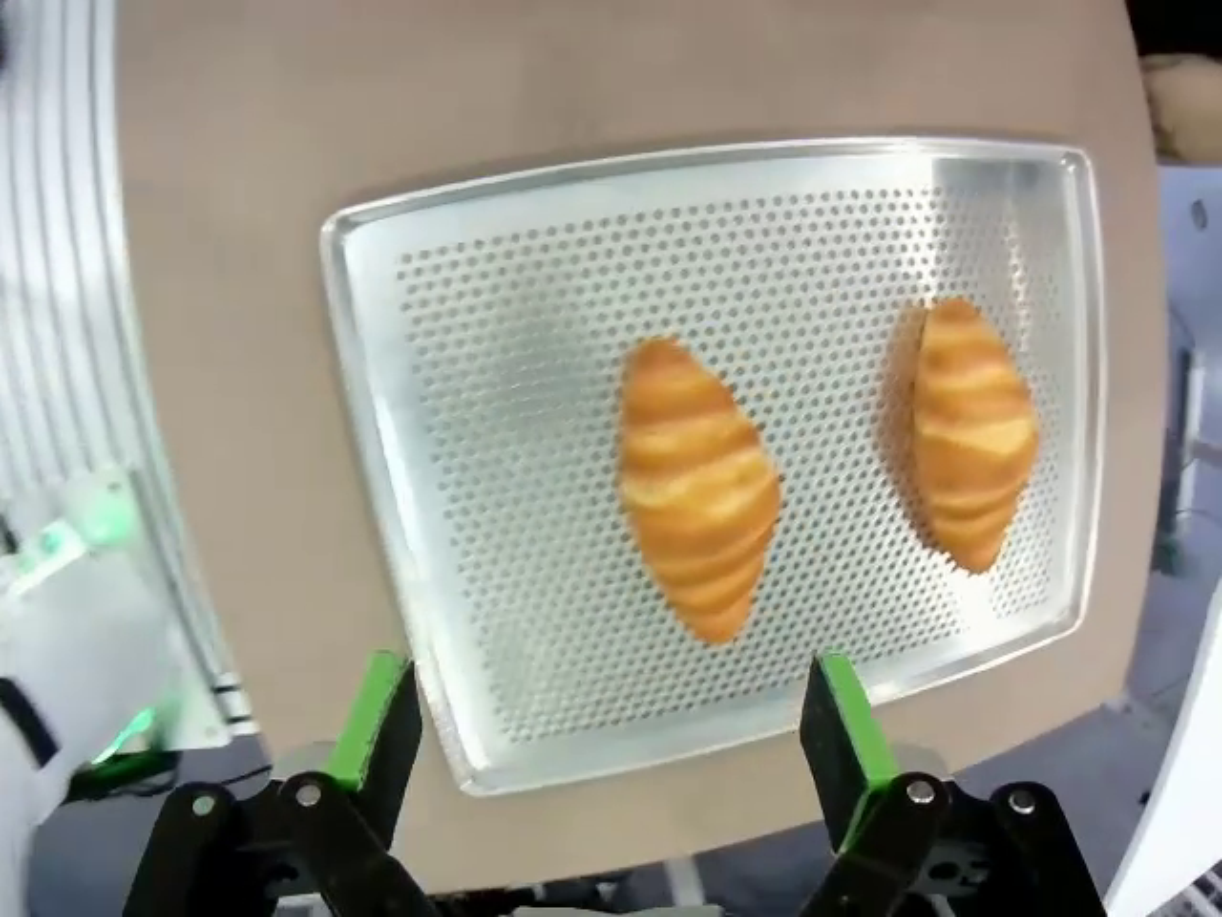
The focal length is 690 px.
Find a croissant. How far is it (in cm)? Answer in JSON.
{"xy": [697, 476], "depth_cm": 28.1}
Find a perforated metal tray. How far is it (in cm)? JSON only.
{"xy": [493, 300], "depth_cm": 29.6}
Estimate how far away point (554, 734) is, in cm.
35.7
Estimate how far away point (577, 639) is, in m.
0.343
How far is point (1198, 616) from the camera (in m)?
1.528
